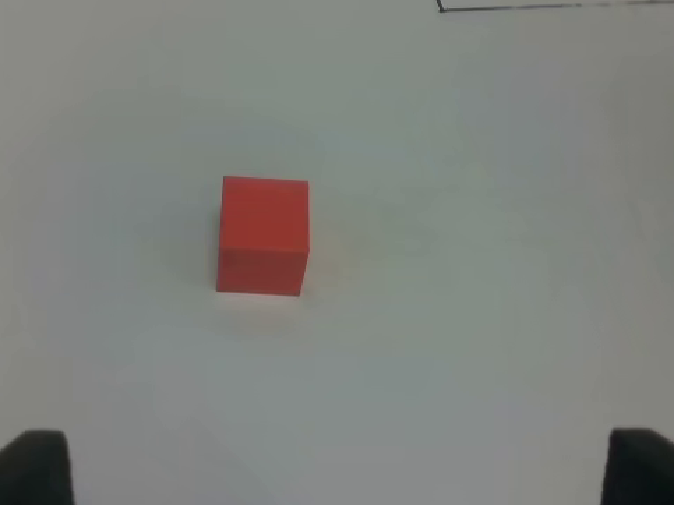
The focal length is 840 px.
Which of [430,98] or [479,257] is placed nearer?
[479,257]

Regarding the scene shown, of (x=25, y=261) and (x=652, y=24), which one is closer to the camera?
(x=25, y=261)

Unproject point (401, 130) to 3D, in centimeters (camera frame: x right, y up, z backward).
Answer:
(3.6, 6.9, -47.5)

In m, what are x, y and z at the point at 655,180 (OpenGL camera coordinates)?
(0.179, 0.040, -0.482)

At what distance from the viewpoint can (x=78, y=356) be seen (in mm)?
371

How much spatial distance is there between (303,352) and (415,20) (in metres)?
0.245

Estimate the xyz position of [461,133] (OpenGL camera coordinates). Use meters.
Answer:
(0.070, 0.068, -0.481)

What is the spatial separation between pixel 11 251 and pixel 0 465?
30.7cm

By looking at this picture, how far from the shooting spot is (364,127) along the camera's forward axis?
47.2 cm

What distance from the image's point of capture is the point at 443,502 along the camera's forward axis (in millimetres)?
359

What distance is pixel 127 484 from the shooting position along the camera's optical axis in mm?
343

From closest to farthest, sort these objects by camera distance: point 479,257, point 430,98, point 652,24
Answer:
point 479,257 < point 430,98 < point 652,24

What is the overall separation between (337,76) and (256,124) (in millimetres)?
63

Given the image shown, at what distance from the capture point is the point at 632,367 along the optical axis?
0.411 m

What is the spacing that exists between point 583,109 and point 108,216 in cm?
28.2

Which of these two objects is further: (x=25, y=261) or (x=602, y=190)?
(x=602, y=190)

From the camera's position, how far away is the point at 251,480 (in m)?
0.352

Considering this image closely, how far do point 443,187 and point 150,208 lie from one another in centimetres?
15.5

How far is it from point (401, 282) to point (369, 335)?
0.035 m

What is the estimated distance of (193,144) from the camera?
0.447 metres

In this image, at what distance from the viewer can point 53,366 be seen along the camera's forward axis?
0.366 meters

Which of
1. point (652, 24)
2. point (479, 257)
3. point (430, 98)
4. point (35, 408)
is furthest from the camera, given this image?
point (652, 24)

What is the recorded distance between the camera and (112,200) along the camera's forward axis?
1.375 ft
